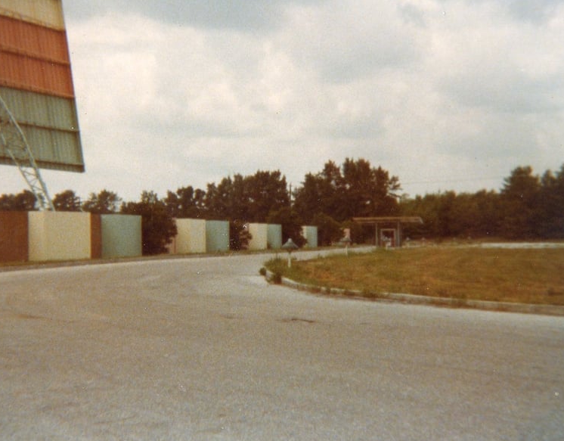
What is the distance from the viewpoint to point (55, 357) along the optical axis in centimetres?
661

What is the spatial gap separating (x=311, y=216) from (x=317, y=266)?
2009 inches

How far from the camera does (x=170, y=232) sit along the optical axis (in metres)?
39.2

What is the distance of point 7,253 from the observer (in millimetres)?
28274

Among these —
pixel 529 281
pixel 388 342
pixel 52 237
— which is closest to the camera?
pixel 388 342

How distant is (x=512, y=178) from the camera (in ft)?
29.3

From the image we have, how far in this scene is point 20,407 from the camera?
15.7 ft

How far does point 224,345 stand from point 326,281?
9.67m

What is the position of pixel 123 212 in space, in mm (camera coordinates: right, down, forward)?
(-9844, -469, 37678)

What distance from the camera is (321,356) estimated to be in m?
6.54

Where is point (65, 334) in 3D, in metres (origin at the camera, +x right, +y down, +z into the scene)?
(-2.89, 1.52, 8.07)

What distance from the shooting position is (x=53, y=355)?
6728mm

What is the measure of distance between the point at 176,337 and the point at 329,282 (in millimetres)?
9038

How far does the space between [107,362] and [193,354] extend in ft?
3.03

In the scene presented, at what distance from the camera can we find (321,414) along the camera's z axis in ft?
14.9

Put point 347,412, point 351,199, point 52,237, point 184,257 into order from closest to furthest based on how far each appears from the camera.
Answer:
point 347,412 → point 52,237 → point 184,257 → point 351,199

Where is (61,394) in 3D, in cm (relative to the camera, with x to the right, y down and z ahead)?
(-186, 147, 511)

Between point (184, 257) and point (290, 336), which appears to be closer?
point (290, 336)

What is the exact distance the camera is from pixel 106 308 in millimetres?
10895

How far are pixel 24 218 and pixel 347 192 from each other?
148 ft

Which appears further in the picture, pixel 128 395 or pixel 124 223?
pixel 124 223

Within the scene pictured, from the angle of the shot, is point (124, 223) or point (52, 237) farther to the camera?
point (124, 223)

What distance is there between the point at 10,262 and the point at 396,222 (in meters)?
28.5
